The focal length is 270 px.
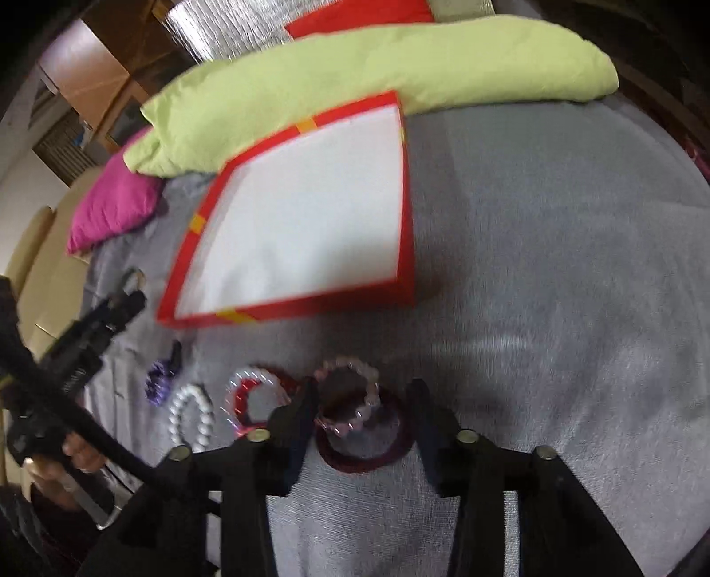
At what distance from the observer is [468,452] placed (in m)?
0.07

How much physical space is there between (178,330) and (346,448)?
0.745ft

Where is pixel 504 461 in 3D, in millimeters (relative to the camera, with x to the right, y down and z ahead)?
(46, 48, 69)

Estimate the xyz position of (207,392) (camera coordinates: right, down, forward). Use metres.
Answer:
(-0.125, 0.065, 0.192)

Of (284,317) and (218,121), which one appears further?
(218,121)

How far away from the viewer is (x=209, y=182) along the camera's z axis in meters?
0.42

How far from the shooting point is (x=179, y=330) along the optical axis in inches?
9.69

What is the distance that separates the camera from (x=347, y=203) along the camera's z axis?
0.21 m

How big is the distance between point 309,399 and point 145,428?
0.26 m

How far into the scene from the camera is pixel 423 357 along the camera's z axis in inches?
5.50

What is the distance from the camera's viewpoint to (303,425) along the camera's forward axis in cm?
9.3

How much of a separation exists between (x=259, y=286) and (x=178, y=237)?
279 mm

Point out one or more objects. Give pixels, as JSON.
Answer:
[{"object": "pink bead bracelet", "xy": [355, 395]}, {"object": "red bracelet", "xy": [253, 395]}, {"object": "white bracelet", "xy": [191, 417]}, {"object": "dark red ring", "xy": [364, 453]}]

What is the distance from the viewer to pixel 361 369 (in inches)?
5.82

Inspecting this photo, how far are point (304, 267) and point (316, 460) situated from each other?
0.13 meters

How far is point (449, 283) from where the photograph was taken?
15.1 centimetres

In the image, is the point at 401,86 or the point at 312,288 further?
the point at 401,86

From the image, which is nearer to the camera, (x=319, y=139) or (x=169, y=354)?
(x=169, y=354)
